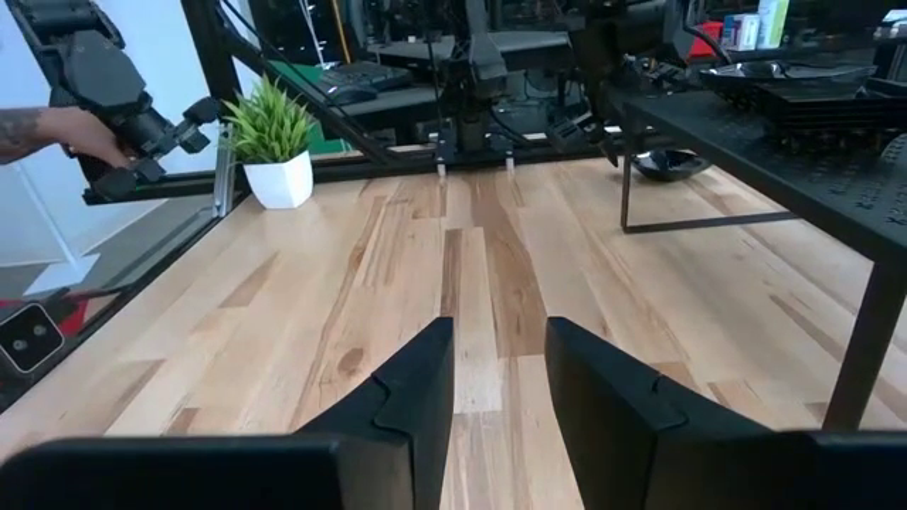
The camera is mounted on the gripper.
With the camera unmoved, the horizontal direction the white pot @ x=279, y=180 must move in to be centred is right.
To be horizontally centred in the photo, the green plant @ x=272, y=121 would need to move right.
